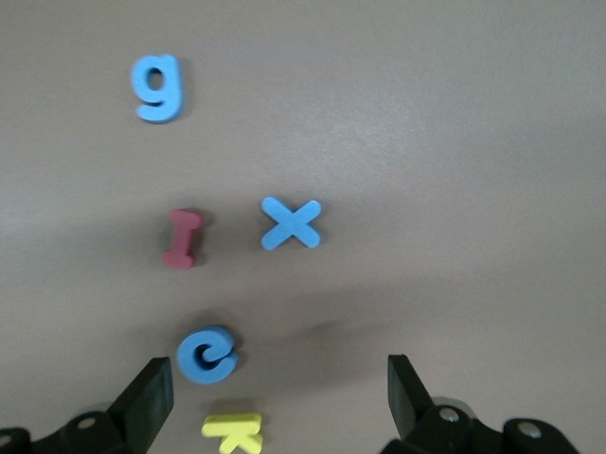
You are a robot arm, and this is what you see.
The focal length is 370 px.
The lateral offset of the blue letter at <165, 101> from the gripper fingertips is 62 mm to the left.
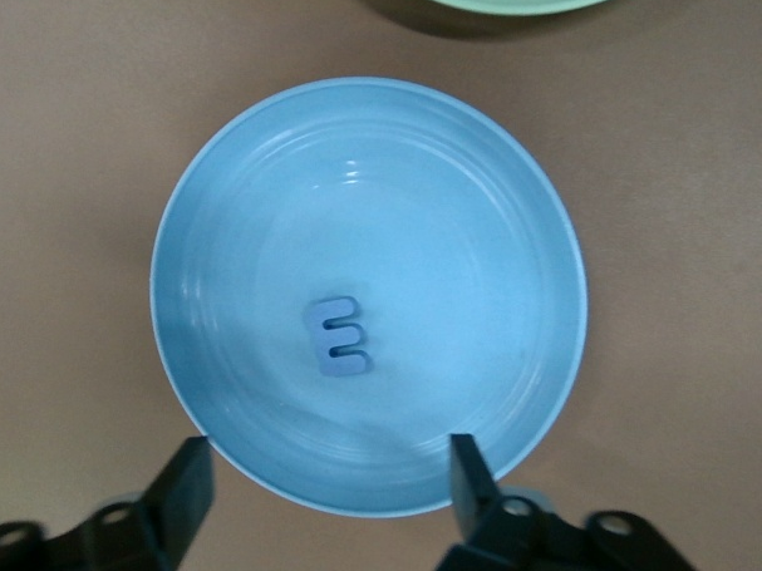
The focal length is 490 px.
The lateral offset of the blue plate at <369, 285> from the gripper fingertips is 15 mm to the right.
